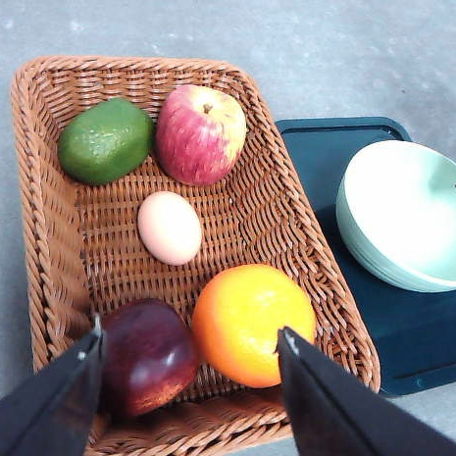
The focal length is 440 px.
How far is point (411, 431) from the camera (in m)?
0.077
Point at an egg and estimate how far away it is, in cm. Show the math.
Location: (169, 225)
Endpoints: (153, 194), (186, 262)
Span in pixels = √((186 − 153)² + (262 − 194)²) = 76 px
Actual span ≈ 5.6 cm
Distance from the camera = focal length × actual span / span in pixels = 440 × 5.6 / 76 = 32.4 cm
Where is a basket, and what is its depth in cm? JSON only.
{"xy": [90, 265], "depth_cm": 32.3}
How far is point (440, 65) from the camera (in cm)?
58.9
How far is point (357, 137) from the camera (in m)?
0.474
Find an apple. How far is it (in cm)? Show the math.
Location: (201, 123)
Endpoints: (190, 184), (209, 88)
Span in pixels = √((209 − 190)² + (184 − 88)²) = 98 px
Actual span ≈ 7.6 cm
Distance from the camera = focal length × actual span / span in pixels = 440 × 7.6 / 98 = 34.1 cm
